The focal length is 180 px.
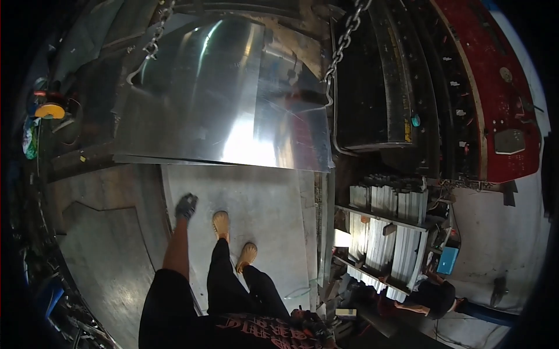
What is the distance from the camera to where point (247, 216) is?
130.8 centimetres

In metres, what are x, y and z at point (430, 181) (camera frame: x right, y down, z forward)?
(1.399, 0.044, 1.258)

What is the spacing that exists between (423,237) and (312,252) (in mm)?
1049

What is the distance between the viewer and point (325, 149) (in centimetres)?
107.4

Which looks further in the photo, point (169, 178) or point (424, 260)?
point (424, 260)

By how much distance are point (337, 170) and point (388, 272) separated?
108.6 cm

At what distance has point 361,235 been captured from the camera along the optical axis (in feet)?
4.85

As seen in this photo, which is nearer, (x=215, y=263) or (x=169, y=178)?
(x=215, y=263)

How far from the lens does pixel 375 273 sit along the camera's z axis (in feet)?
4.09

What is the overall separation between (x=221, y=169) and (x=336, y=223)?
120.8 cm

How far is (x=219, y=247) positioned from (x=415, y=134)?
1.48 meters

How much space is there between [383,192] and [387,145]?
0.37m

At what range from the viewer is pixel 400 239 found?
106.7cm

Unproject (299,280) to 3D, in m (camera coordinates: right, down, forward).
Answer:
(0.169, 1.008, 1.525)

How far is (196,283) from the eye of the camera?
117.4 centimetres

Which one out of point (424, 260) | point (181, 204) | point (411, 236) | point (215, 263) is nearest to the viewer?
point (181, 204)

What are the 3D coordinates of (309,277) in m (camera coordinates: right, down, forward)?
(0.286, 1.034, 1.622)

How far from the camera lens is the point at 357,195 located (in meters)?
1.52

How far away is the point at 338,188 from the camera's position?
1698 millimetres

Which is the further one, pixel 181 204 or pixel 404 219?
pixel 404 219

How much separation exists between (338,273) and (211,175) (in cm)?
178.1

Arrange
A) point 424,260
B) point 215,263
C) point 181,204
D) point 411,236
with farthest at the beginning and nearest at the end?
point 424,260 > point 411,236 > point 215,263 > point 181,204

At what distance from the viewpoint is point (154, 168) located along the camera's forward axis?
972 mm
